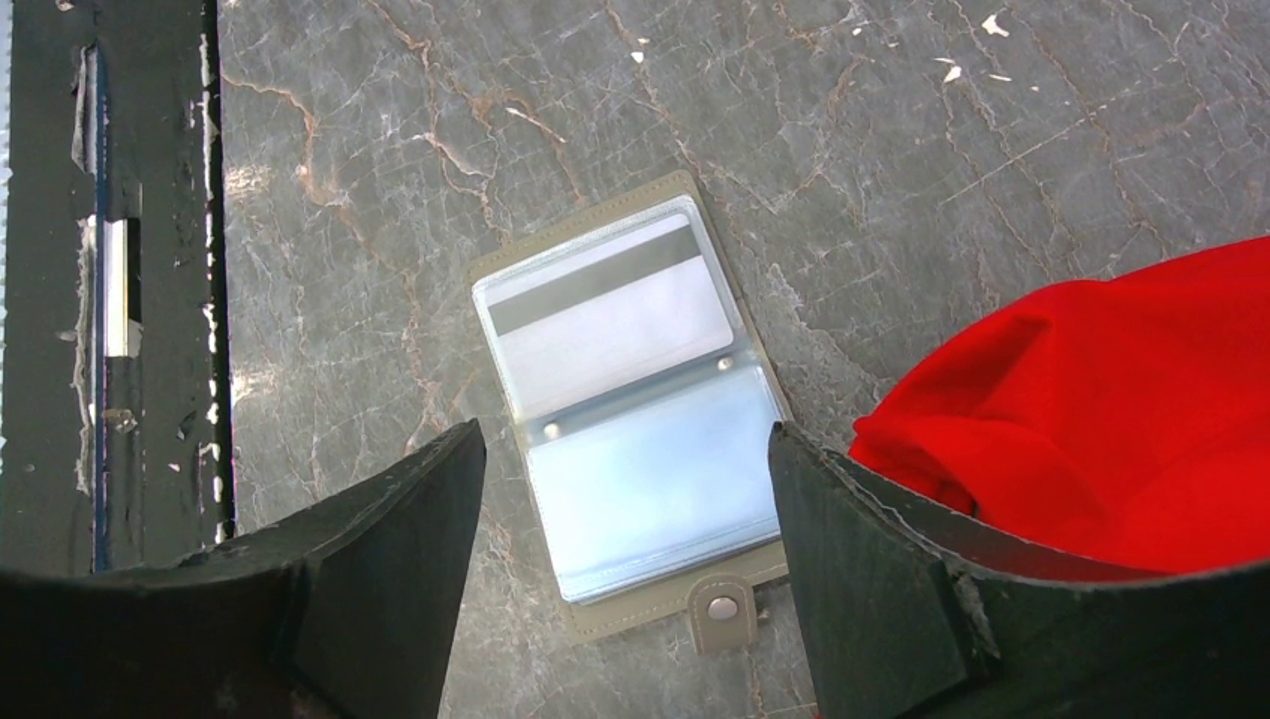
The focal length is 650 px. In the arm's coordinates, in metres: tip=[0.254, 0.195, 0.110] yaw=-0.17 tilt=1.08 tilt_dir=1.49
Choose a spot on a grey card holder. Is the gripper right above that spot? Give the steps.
Grey card holder: at (646, 403)
Spot straight below the gripper: (665, 452)
Gap right in the picture: about -0.007 m
Gap up in the picture: about 0.019 m
Picture right, in the arm's axes = (cos(yaw), sin(yaw)) = (cos(-0.17), sin(-0.17)) = (0.986, -0.169)
Picture up, in the arm's axes = (-sin(yaw), cos(yaw)) = (0.169, 0.986)
Move = gap right * picture right + gap up * picture up = -0.007 * (0.986, -0.169) + 0.019 * (0.169, 0.986) = (-0.004, 0.020) m
Goal = tip + move = (0.254, 0.195) + (-0.004, 0.020) = (0.250, 0.215) m
Distance to move = sqrt((-0.004)^2 + 0.020^2) = 0.02040 m
Lined up (within 0.02 m)? 0.02040 >= 0.02, so no
